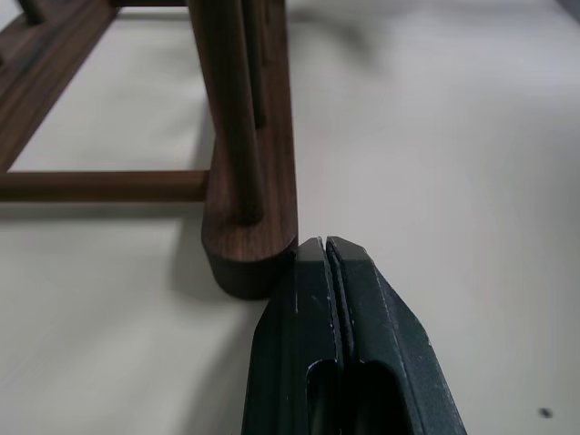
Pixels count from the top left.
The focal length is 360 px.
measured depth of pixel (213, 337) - 9.0 cm
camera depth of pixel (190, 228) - 11.1 cm
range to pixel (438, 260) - 10.4 cm
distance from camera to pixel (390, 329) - 6.4 cm
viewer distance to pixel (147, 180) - 10.8 cm
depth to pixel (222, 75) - 6.0 cm
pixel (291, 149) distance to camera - 10.6 cm
